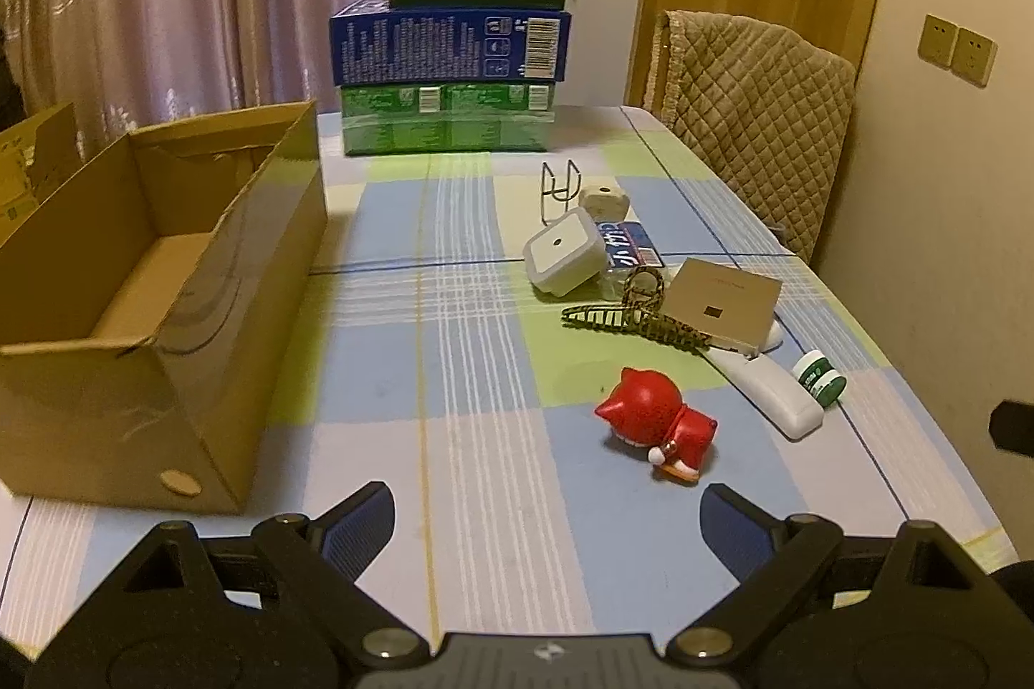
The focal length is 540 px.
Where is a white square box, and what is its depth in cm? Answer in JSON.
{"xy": [563, 254], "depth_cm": 40.8}
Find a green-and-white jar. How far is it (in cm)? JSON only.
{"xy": [817, 376], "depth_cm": 34.7}
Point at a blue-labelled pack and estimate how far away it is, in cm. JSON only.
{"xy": [631, 247], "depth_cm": 43.9}
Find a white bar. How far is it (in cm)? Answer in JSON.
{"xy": [773, 389], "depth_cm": 34.5}
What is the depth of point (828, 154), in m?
0.878
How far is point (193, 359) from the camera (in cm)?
21.0
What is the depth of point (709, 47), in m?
0.730
